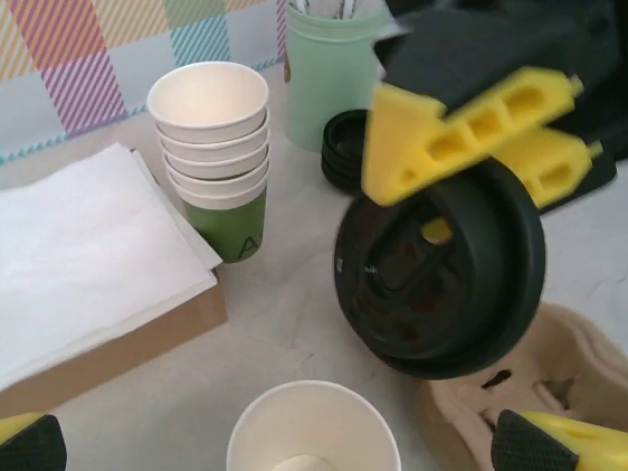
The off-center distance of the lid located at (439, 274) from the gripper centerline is 55 millimetres to the right.
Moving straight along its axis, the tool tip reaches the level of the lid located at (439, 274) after 64 millimetres.
